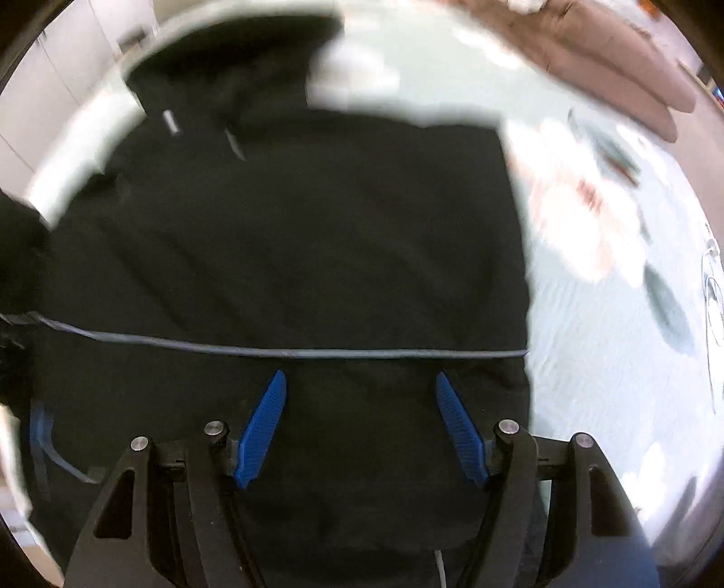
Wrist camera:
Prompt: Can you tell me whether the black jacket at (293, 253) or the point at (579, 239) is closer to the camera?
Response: black jacket at (293, 253)

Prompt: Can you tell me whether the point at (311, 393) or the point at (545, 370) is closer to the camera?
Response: point at (311, 393)

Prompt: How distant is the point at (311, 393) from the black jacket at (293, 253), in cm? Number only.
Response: 7.3

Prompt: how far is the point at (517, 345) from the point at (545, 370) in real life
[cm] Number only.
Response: 5.4

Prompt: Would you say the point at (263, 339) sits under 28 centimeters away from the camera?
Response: Yep

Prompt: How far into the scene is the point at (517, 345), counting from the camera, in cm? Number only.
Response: 12.4

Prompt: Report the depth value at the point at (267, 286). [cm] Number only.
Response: 14.1

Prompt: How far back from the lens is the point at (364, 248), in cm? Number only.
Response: 14.3

